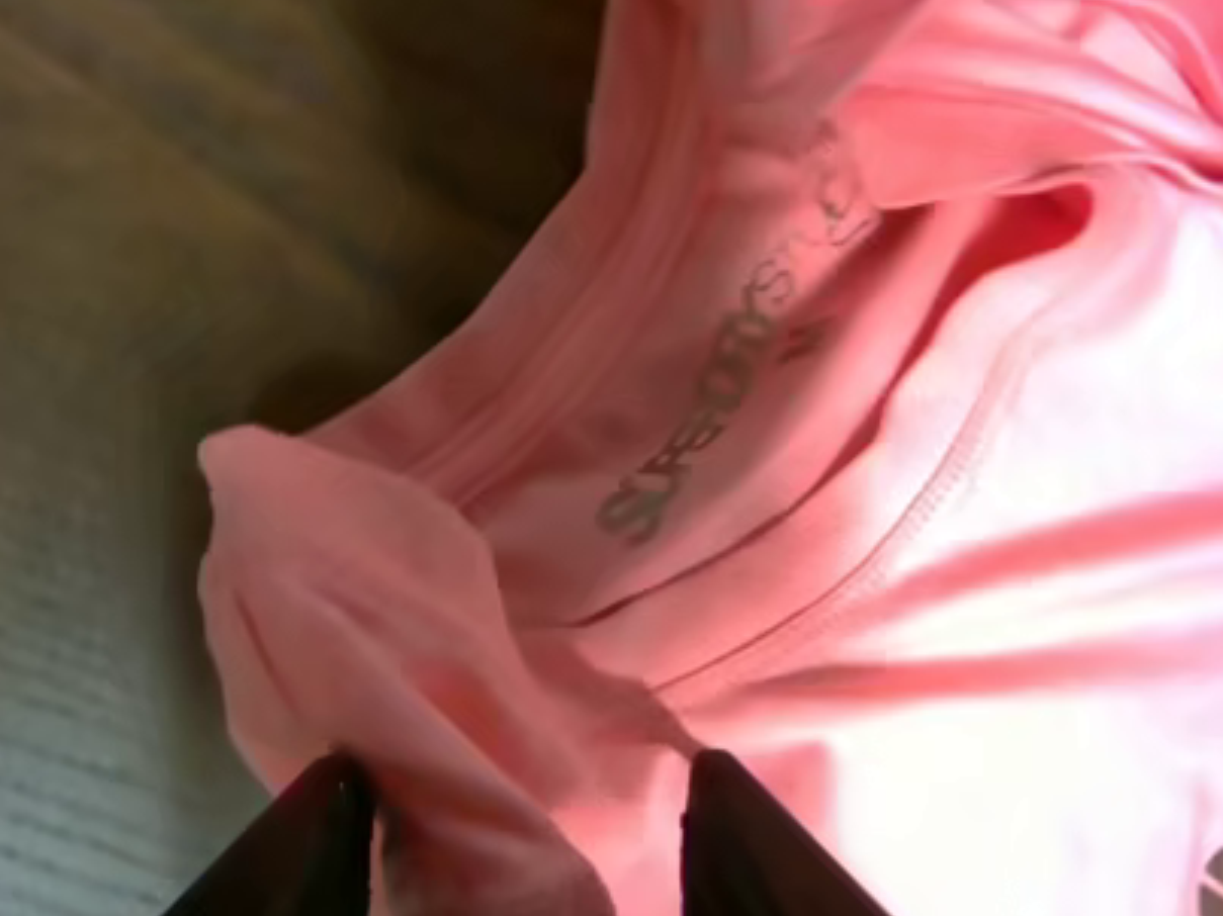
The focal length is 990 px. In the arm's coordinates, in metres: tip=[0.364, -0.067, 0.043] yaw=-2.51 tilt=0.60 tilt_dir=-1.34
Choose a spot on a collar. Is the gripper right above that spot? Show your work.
Collar: at (726, 365)
Going straight down, the gripper lands at: (488, 797)
Error right in the picture ≈ 0.048 m
Error up in the picture ≈ 0.054 m
Picture right, in the arm's axes = (cos(yaw), sin(yaw)) = (cos(-2.51), sin(-2.51)) = (-0.807, -0.590)
Picture up, in the arm's axes = (-sin(yaw), cos(yaw)) = (0.590, -0.807)
Move = error right × picture right + error up × picture up = 0.048 × (-0.807, -0.590) + 0.054 × (0.590, -0.807) = (-0.007, -0.072) m
Goal = tip + move = (0.364, -0.067) + (-0.007, -0.072) = (0.357, -0.139) m
Length of the move = √((-0.007)² + (-0.072)²) = 0.072 m
Lined up (within 0.02 m)? 0.072 ≥ 0.02, so no
